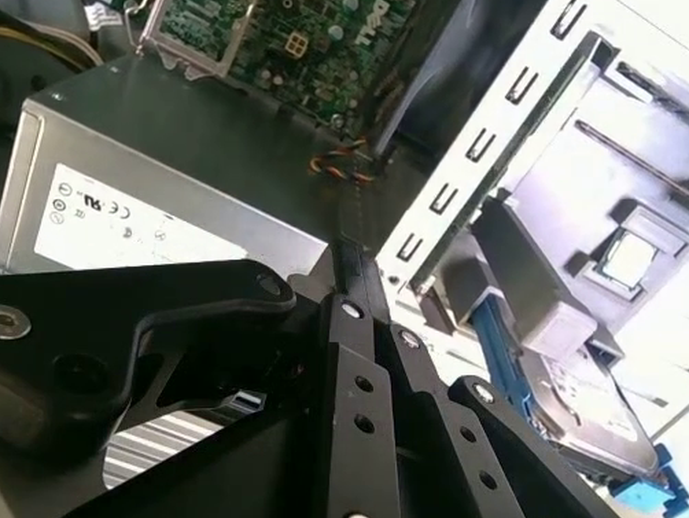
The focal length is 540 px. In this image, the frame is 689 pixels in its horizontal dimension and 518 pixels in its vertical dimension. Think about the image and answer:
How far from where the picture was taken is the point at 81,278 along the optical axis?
0.280 feet

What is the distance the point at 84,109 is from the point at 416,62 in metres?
0.13

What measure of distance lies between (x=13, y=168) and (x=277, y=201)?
0.334 ft

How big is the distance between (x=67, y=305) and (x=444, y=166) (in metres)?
0.14

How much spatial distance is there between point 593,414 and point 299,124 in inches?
9.76

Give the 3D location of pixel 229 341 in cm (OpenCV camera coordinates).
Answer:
(-2.2, 1.6, 10.1)

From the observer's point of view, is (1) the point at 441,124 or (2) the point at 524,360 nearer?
(1) the point at 441,124

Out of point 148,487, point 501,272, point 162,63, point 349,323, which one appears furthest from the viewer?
point 501,272

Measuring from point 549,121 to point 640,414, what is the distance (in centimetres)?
33.4

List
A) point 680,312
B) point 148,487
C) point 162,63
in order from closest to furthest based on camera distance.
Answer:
point 148,487 < point 162,63 < point 680,312

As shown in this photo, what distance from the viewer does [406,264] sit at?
207mm

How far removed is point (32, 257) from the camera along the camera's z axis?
0.22m

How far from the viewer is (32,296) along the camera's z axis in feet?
0.25

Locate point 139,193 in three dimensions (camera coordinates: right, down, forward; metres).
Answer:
(-0.079, -0.025, 0.208)

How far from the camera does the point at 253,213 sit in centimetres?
21.3

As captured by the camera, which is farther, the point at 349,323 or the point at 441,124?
the point at 441,124

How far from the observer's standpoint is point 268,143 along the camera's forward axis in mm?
283

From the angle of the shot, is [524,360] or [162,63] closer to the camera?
[162,63]

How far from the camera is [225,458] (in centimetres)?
7.1

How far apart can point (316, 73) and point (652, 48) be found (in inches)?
7.99

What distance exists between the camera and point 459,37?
0.606 feet

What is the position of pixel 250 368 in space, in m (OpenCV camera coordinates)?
(-0.019, 0.022, 0.108)

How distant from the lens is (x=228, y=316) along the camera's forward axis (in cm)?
9.7
